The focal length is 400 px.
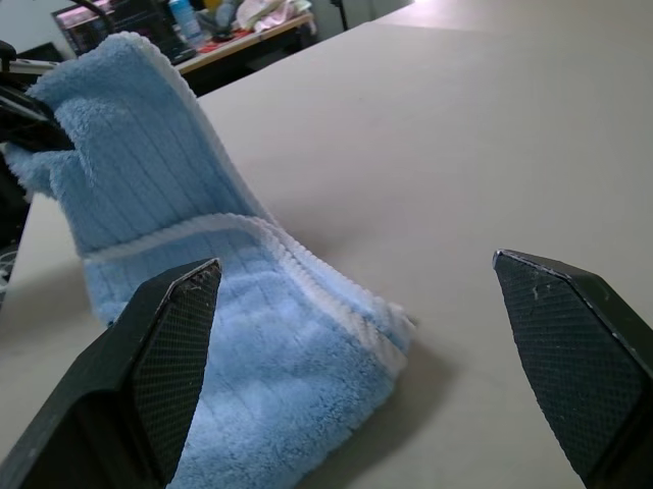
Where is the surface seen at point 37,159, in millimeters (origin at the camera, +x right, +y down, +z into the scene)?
(-161, -48, 227)

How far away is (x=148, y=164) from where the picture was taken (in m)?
0.224

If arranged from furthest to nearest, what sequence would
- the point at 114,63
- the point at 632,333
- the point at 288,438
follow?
1. the point at 114,63
2. the point at 288,438
3. the point at 632,333

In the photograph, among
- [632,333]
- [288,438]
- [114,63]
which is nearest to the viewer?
[632,333]

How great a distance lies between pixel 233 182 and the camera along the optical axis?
0.236 metres

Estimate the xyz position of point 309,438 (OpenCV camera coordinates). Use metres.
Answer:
(-0.004, 0.068, 0.139)

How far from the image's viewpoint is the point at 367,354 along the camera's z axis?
148 mm

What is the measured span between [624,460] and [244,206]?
0.685ft

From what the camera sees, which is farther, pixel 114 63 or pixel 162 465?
pixel 114 63

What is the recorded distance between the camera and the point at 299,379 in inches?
5.96

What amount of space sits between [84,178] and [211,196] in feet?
0.222

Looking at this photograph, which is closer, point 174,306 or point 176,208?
point 174,306

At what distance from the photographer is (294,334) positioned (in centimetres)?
16.3

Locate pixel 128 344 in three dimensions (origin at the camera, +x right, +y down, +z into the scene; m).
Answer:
(-0.029, 0.015, 0.061)

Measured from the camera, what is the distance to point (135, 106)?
0.215 meters

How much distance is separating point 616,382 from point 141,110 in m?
0.230

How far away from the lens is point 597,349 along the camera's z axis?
0.065 metres

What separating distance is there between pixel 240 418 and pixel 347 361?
45 mm

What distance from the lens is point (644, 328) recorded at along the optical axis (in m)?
0.063

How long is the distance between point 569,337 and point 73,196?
0.774ft

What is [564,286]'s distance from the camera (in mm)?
73

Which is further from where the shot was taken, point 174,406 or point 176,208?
point 176,208
